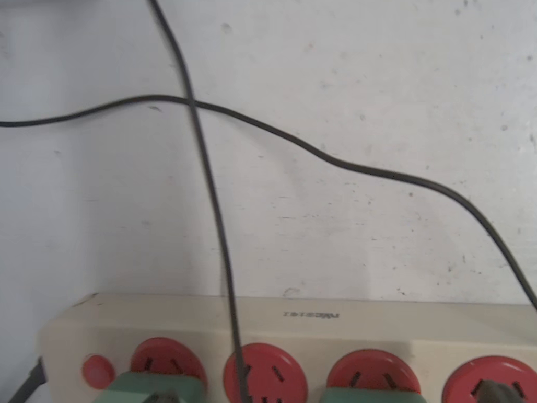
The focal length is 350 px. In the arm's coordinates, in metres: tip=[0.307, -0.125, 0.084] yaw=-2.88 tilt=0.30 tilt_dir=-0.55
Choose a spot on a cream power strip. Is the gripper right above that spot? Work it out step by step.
Cream power strip: pixel (340, 321)
Going straight down, the gripper lands at: (321, 278)
Offset right in the picture ≈ 0.010 m
Offset up in the picture ≈ -0.008 m
Picture right, in the arm's axes = (cos(yaw), sin(yaw)) = (cos(-2.88), sin(-2.88)) = (-0.966, -0.259)
Picture up, in the arm's axes = (-sin(yaw), cos(yaw)) = (0.259, -0.966)
Move = offset right · picture right + offset up · picture up = 0.010 · (-0.966, -0.259) + (-0.008) · (0.259, -0.966) = (-0.012, 0.005) m
New position = tip + move = (0.307, -0.125) + (-0.012, 0.005) = (0.295, -0.120) m
Distance to move = √((-0.012)² + 0.005²) = 0.013 m
Lined up (within 0.02 m)? 0.013 < 0.02, so yes
